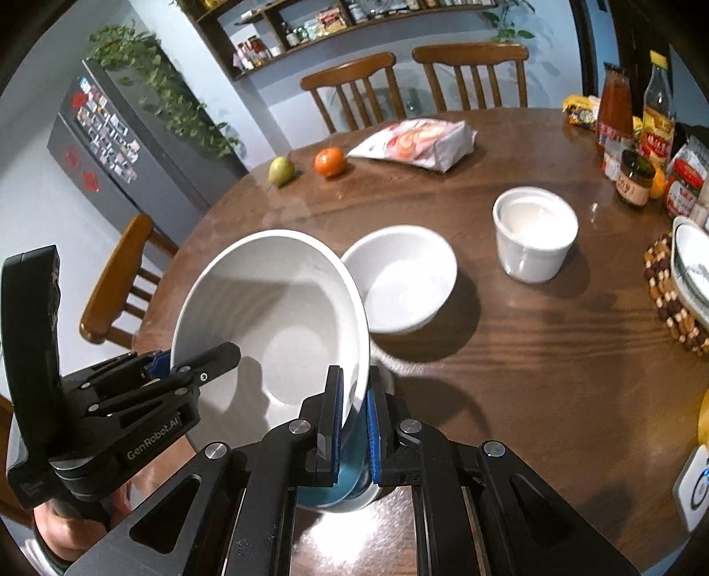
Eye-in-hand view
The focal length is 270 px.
Question: Of the spot at pixel (x=240, y=523) and the spot at pixel (x=251, y=113), which one is farther from the camera?
[A] the spot at pixel (x=240, y=523) [B] the spot at pixel (x=251, y=113)
Answer: [B]

Question: Calculate the distance from the spot at pixel (x=240, y=523) to the spot at pixel (x=159, y=366).
[A] 7.6 centimeters [B] 14.7 centimeters
Answer: [B]

Question: Give me the range from the camera to the spot at pixel (x=528, y=177).
[A] 51.8 centimeters [B] 30.1 centimeters
Answer: [B]

Question: How far does the spot at pixel (x=260, y=98) lie from the point of view of this shot?
[A] 213.0 centimeters [B] 407.5 centimeters [C] 779.6 centimeters [D] 111.4 centimeters
Answer: [D]

Question: Compute the depth of the spot at pixel (x=312, y=288) in camera coordinates.
[A] 9.0 centimeters [B] 16.4 centimeters [C] 5.0 centimeters
Answer: [B]

Question: How far is the spot at pixel (x=159, y=366) from me, looking through this camera?
[A] 30.1 centimeters [B] 14.6 centimeters
Answer: [B]

Question: For this image, determine the depth of the spot at pixel (x=555, y=258).
[A] 18.4 centimeters [B] 11.4 centimeters
Answer: [A]

Question: Can you estimate how far the spot at pixel (x=251, y=113) is from the spot at pixel (x=555, y=258)?
[A] 276.3 centimeters [B] 146.1 centimeters
Answer: [B]

